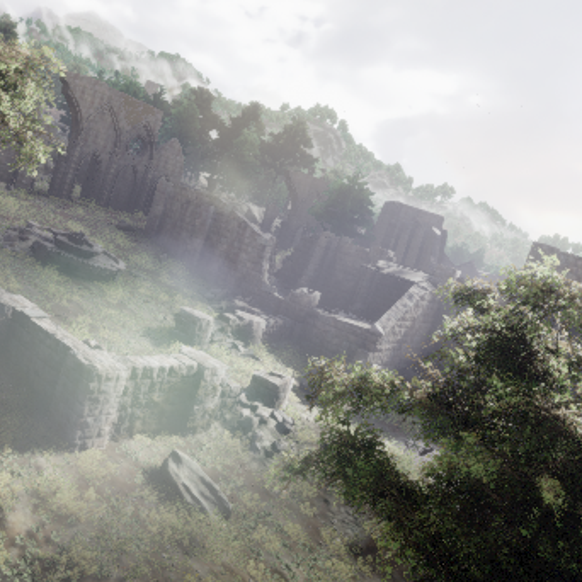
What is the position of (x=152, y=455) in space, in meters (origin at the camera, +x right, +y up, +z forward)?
(-4.31, -4.93, 16.84)

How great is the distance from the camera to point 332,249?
1733 inches

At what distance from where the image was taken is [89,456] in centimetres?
1502

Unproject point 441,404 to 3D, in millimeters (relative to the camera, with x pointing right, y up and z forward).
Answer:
(2675, -2009, 10857)

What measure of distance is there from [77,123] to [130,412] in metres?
30.7

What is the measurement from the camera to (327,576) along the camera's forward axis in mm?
15950

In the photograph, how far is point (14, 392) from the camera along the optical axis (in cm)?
1544

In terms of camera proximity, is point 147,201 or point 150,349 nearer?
point 150,349

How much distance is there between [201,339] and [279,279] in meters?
20.8

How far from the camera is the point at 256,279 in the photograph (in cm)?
3647

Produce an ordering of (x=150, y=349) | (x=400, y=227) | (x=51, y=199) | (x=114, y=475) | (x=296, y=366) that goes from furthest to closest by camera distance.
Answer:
(x=400, y=227) → (x=51, y=199) → (x=296, y=366) → (x=150, y=349) → (x=114, y=475)

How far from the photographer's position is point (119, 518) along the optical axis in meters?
13.6

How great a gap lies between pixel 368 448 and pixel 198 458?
8.48 meters

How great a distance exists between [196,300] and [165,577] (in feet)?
70.9

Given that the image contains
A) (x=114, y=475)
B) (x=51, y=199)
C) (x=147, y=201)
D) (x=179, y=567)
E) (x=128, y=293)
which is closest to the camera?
(x=179, y=567)

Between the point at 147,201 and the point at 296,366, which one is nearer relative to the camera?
the point at 296,366

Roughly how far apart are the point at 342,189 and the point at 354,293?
10942 millimetres

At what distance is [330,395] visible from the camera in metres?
9.94

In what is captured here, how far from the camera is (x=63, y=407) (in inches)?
586

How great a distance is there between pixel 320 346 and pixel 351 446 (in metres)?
22.8

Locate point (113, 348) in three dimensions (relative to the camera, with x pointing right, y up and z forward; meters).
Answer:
(-7.32, -2.29, 21.81)

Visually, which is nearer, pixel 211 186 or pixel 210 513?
pixel 210 513

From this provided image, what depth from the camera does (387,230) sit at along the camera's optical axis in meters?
64.2
